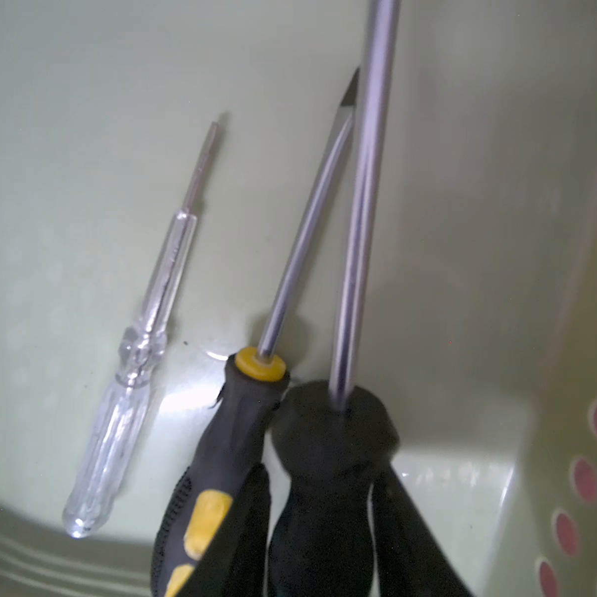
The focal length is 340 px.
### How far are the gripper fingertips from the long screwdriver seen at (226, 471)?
~2.9 cm

